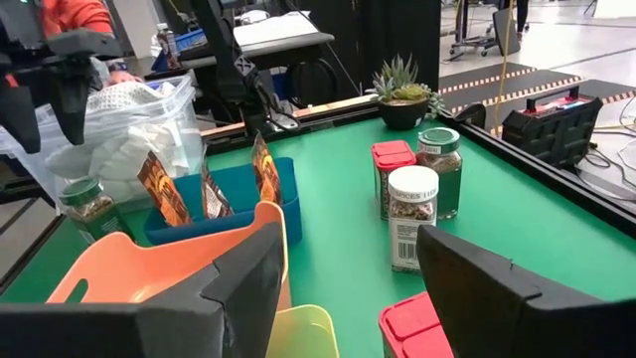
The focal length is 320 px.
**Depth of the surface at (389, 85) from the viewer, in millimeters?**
The surface at (389, 85) sits about 648 millimeters away.

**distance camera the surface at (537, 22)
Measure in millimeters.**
It's 5157 millimeters away.

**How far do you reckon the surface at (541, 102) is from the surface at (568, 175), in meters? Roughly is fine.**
Around 2.02 meters.

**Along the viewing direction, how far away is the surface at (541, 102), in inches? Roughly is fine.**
Roughly 81 inches.

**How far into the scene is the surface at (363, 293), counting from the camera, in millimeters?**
About 327 millimeters from the camera.

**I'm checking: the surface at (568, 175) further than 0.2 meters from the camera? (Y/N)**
Y.

